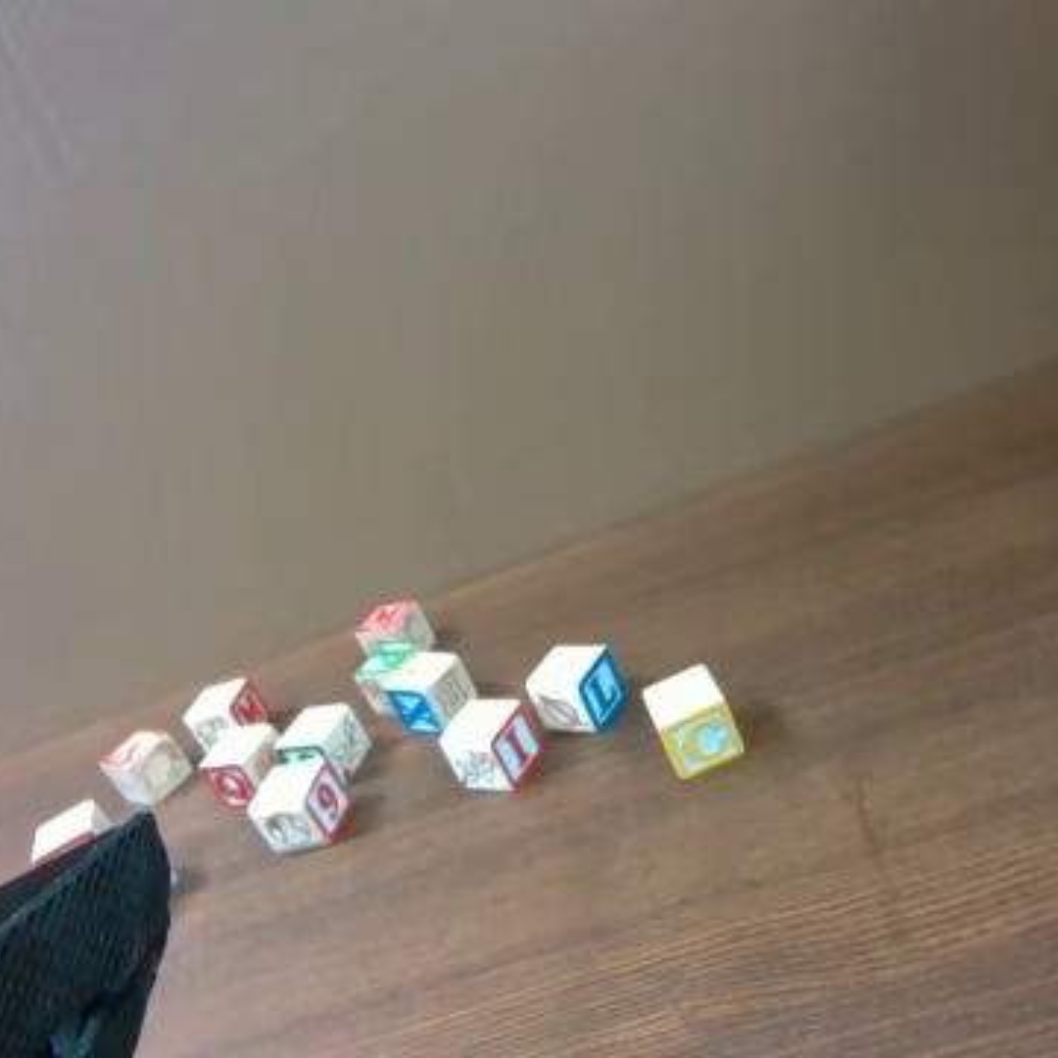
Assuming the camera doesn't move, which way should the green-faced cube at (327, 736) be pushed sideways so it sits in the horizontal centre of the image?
right
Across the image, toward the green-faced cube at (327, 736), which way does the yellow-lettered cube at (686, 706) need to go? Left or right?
left
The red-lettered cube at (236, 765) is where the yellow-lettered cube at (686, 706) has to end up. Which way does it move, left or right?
left
